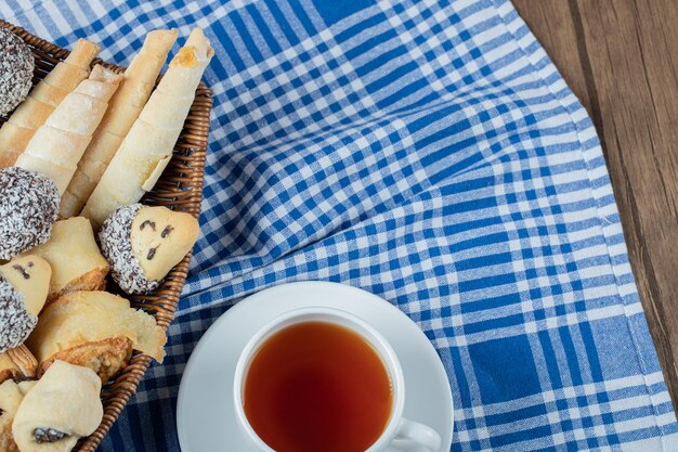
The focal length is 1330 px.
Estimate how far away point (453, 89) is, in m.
0.85
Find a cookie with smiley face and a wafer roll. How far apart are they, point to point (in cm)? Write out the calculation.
Cookie with smiley face: at (145, 244), depth ≈ 66.6 cm
Wafer roll: at (151, 132), depth ≈ 69.6 cm
Offset across the image ≈ 5.8 cm
Depth offset = 69.6 - 66.6 = 3.0 cm
Total distance = sqrt(offset across the image^2 + depth offset^2) = sqrt(5.8^2 + 3.0^2) = 6.5 cm
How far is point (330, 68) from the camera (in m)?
0.85
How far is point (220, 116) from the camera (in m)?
0.83
